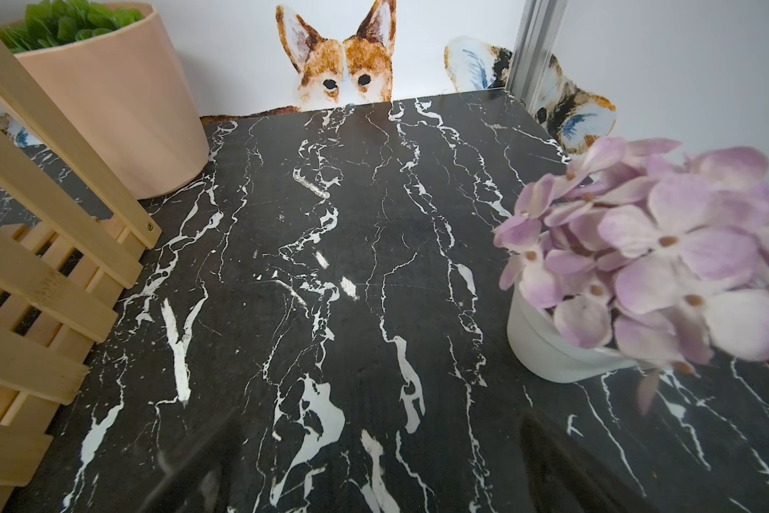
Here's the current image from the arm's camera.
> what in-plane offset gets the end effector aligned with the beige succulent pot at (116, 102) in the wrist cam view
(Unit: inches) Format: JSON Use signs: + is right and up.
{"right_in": -8.1, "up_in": 3.6}
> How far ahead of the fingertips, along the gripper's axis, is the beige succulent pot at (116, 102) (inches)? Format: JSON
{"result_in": 7.2}
